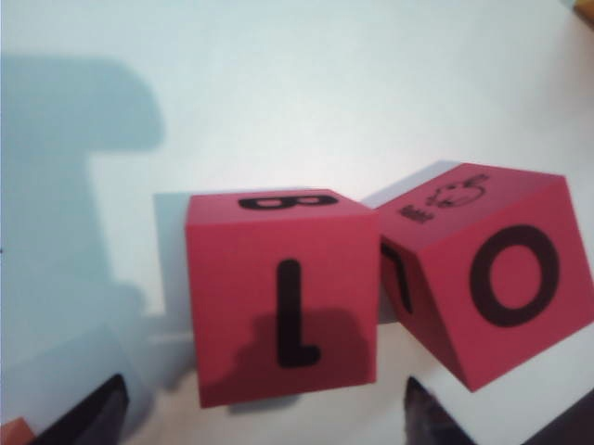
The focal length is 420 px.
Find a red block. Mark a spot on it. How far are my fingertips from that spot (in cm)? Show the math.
Where the fingertips would meet: at (263, 392), depth ~ 9.5 cm
Red block: at (283, 263), depth ~ 11.3 cm
Ahead = object depth - fingertip depth = 11.3 - 9.5 = 1.8 cm
Right of the fingertips ~ 0.3 cm
Down from the fingertips ~ -2.7 cm
Straight-line distance = sqrt(ahead**2 + right**2 + down**2) = sqrt(1.8**2 + 0.3**2 + (-2.7)**2) = 3.3 cm
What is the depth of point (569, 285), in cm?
12.8
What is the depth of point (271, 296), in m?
0.114
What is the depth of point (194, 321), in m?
0.111
